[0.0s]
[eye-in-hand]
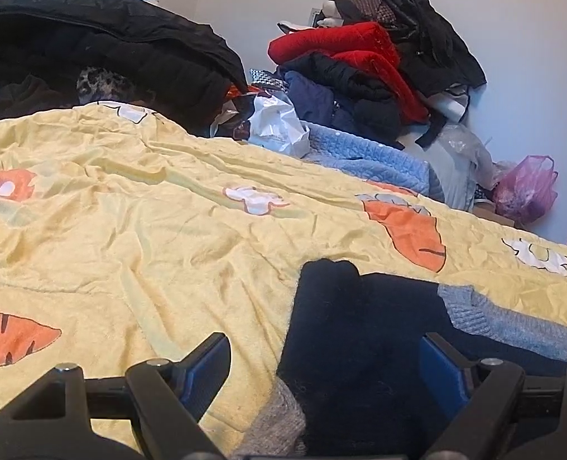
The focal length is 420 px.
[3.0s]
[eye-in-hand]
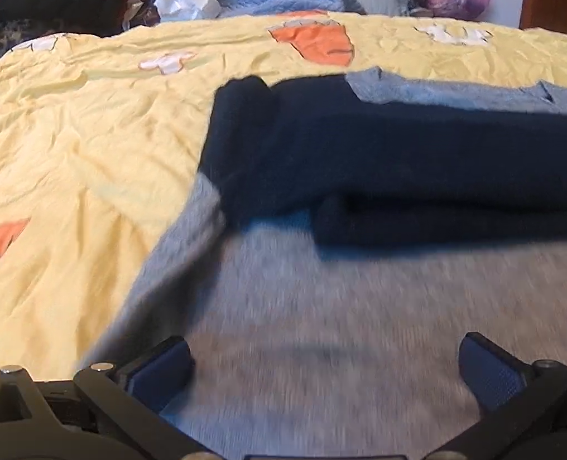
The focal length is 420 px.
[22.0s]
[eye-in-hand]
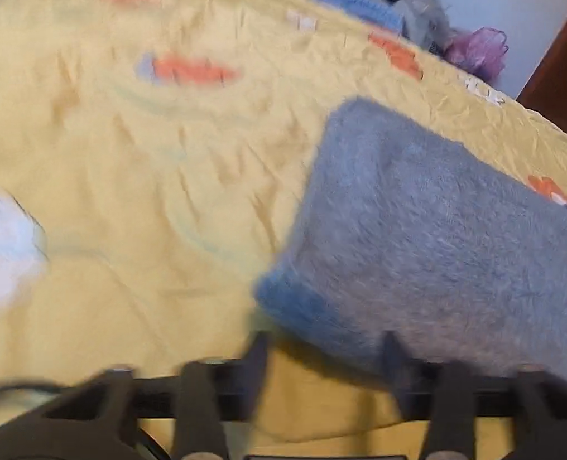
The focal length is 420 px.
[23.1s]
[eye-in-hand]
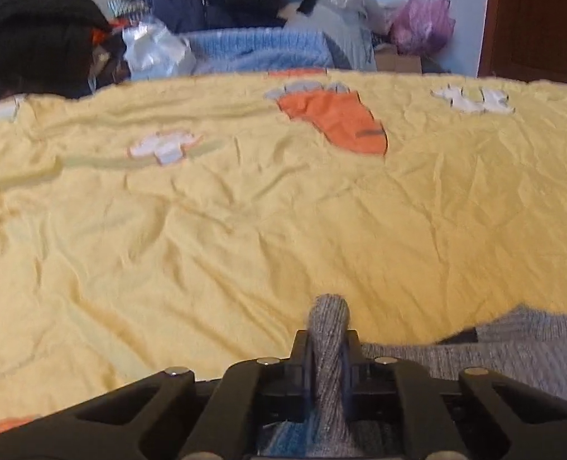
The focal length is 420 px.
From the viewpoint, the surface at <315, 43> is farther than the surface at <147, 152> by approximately 33.6cm.
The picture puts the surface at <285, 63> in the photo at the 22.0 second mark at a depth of 40.6cm.
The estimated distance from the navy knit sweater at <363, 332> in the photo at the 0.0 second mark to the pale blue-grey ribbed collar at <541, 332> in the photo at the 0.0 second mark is 16.1cm.
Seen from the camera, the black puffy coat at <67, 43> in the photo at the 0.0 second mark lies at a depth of 58.2cm.
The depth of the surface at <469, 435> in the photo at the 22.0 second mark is 6.3cm.
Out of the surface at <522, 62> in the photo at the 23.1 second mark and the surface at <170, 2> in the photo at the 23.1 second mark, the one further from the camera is the surface at <522, 62> in the photo at the 23.1 second mark.
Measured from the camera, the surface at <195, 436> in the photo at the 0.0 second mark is 6.8cm away.
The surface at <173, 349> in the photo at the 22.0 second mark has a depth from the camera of 15.9cm.
